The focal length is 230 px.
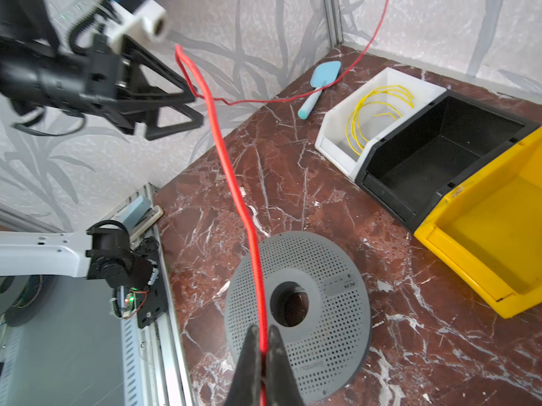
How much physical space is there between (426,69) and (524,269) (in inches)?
16.66

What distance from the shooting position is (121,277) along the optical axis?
0.42 meters

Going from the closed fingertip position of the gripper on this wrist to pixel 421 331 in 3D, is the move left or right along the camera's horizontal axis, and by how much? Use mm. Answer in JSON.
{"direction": "right", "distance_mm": 197}

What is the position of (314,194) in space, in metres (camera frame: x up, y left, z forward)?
(0.016, -0.086, 0.463)

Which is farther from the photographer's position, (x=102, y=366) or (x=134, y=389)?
(x=102, y=366)

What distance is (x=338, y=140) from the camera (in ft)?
1.63

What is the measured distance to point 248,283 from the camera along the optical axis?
0.35 meters

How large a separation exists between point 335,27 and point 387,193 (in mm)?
580

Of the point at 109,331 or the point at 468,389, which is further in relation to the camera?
the point at 109,331

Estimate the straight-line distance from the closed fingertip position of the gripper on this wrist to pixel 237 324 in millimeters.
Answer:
256

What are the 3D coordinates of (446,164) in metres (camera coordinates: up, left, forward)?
(0.060, -0.287, 0.391)

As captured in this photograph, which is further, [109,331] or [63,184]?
[63,184]

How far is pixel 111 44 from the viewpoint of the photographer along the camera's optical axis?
0.717ft

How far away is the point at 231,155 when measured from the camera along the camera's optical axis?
630 millimetres

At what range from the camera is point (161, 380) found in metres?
0.39

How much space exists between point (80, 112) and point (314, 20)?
2.248 ft

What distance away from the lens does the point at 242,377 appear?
6.6 centimetres

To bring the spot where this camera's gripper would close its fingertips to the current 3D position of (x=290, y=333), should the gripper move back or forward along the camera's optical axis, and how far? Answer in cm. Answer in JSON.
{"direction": "forward", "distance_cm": 19.7}

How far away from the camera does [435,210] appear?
0.997 ft

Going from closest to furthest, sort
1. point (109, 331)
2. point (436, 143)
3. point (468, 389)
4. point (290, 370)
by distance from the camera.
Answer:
point (290, 370)
point (468, 389)
point (436, 143)
point (109, 331)

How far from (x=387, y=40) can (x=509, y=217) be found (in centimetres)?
49.5

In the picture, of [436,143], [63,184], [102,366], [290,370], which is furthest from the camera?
[63,184]

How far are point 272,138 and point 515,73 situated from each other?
0.47 metres

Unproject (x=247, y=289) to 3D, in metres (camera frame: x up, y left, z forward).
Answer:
(-0.121, 0.036, 0.341)

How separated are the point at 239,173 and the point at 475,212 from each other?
450mm

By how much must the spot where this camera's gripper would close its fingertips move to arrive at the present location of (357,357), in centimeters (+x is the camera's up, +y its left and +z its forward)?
(-10.8, -10.0, 16.1)

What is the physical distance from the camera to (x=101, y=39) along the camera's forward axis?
0.709 feet
